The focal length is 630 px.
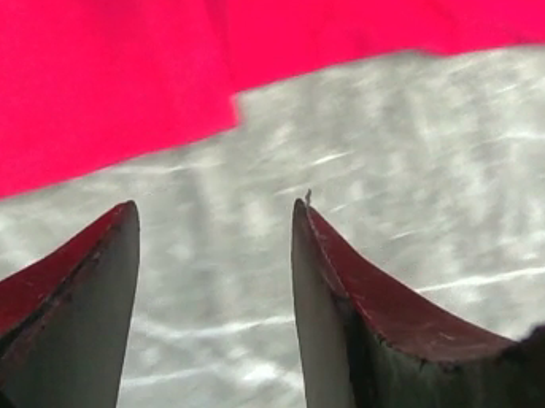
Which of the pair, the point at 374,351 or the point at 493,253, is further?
the point at 493,253

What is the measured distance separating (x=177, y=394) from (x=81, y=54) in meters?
0.159

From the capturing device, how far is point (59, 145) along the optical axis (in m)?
0.223

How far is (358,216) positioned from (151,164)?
100 millimetres

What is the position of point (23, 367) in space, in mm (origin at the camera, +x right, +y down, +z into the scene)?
(-29, 19, 72)

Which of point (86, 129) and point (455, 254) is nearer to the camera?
point (86, 129)

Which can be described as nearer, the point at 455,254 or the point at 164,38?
the point at 164,38

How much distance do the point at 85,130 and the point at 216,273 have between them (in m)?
0.087

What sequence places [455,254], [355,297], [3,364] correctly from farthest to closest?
[455,254] → [355,297] → [3,364]

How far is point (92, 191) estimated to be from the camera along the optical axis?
0.787 feet

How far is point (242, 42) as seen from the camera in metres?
0.238

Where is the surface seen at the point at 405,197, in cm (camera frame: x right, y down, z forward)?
(6.2, -0.4, 29.7)

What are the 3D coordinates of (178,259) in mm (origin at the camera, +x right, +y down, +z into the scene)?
(-40, 23, 264)

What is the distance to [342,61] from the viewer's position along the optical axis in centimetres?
25.7

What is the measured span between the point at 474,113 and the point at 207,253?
140 millimetres

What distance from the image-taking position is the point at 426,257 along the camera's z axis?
31.4 cm

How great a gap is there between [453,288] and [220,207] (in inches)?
5.40

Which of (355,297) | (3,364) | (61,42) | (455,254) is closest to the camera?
(3,364)

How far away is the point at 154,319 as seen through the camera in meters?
0.271

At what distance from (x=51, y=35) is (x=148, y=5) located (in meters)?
0.036

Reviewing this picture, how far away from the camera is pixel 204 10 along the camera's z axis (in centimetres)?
22.6

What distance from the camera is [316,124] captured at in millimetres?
266

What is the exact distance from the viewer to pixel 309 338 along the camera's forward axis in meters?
0.118
